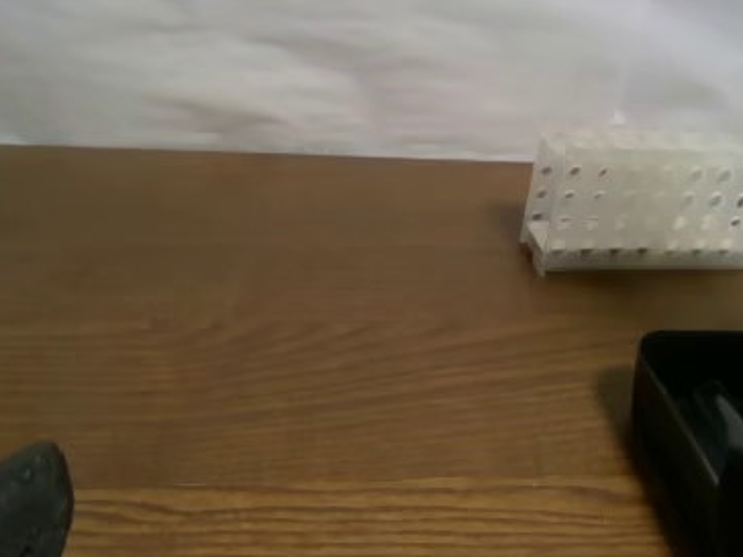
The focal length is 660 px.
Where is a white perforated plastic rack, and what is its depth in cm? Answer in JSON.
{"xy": [650, 200], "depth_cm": 46.3}
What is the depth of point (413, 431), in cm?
33.9
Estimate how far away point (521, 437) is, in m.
0.340
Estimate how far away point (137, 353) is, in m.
0.374
